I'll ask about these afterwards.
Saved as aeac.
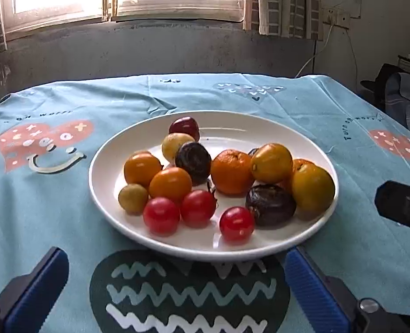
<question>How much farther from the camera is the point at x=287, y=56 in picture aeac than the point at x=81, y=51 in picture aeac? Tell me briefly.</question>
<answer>Estimated 15.5 cm.</answer>
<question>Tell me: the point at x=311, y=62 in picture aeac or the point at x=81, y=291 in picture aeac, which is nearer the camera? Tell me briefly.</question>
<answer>I'd say the point at x=81, y=291 in picture aeac.</answer>
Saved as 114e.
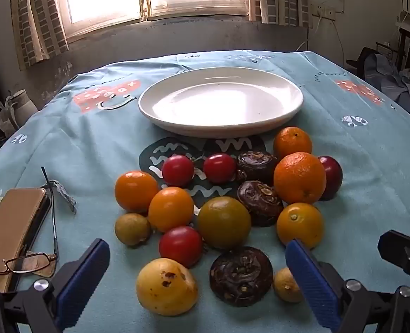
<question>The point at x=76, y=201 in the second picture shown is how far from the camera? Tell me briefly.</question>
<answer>19.7 cm from the camera.</answer>
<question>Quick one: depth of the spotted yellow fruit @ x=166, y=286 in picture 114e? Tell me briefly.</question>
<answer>Roughly 10.7 cm.</answer>
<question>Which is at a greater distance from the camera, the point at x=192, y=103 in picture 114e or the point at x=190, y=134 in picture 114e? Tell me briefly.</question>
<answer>The point at x=192, y=103 in picture 114e, by depth.</answer>
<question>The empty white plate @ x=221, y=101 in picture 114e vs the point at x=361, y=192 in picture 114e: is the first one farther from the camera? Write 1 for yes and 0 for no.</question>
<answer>1</answer>
